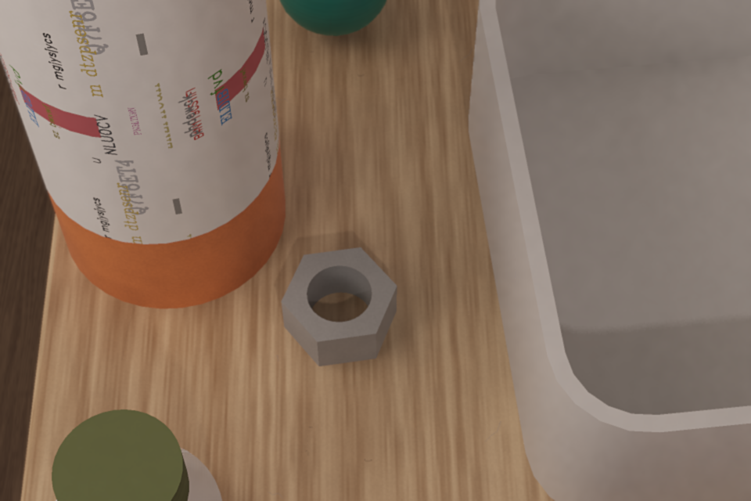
### Depth to the nut @ <339, 279>, please.
45.4 cm.

### Could you estimate how far point <563, 289> is from the camera?
45.8 cm.

### Point <339, 381> closer than 30 cm to the lens? Return a boolean.
False

### Is point <504, 241> more than 70 cm from where the picture was taken? Return a boolean.
False

